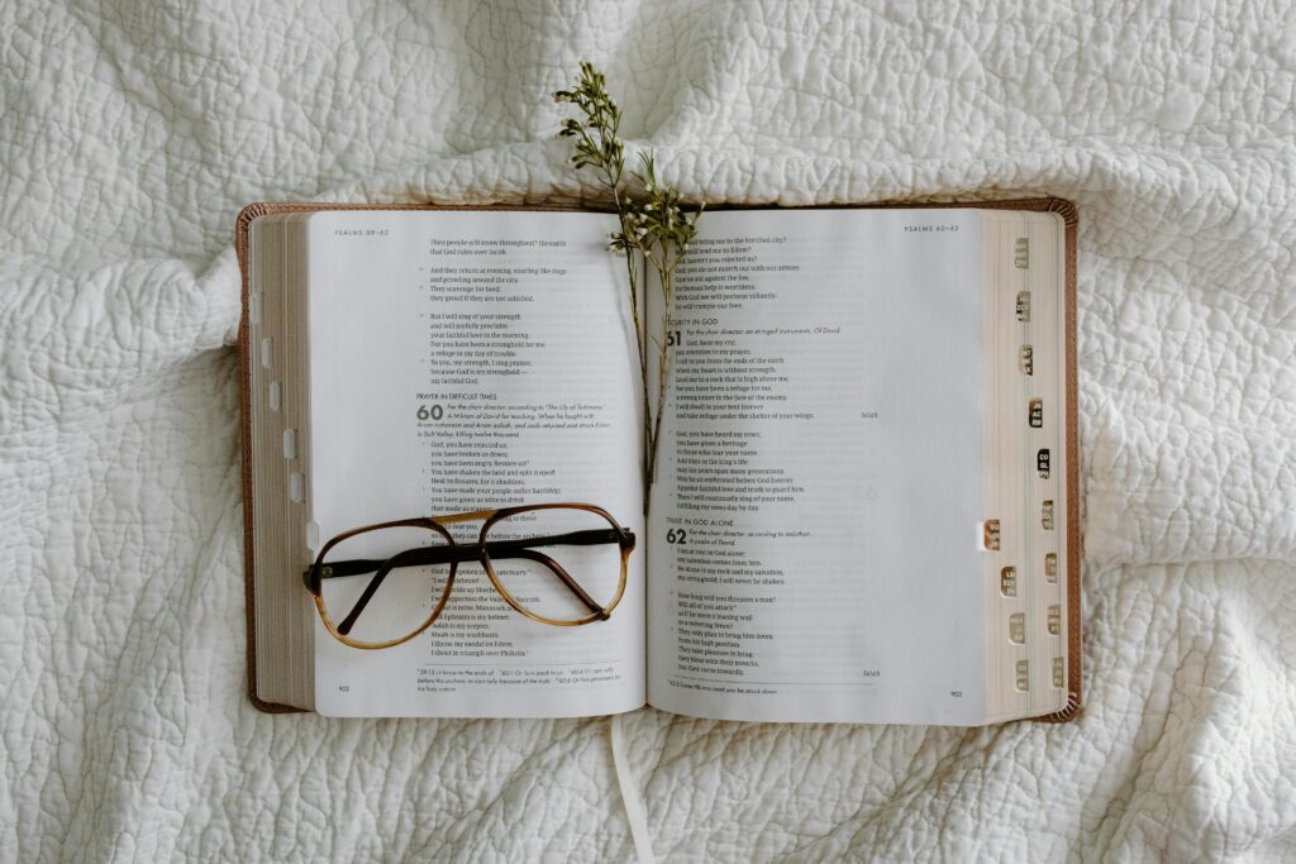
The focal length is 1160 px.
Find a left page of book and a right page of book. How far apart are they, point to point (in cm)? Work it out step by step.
Left page of book: pixel (475, 433), depth ≈ 49.5 cm
Right page of book: pixel (830, 473), depth ≈ 49.4 cm
Difference in the image plane ≈ 15.3 cm
Depth difference = 49.5 - 49.4 = 0.1 cm
Straight-line distance = √(difference in the image plane² + depth difference²) = √(15.3² + 0.1²) = 15.3 cm
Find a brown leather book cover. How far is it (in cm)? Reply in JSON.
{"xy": [1071, 418], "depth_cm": 49.5}
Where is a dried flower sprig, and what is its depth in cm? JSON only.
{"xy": [639, 229], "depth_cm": 48.4}
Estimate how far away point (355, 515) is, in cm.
49.5
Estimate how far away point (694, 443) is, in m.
0.496
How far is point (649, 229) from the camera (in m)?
0.482
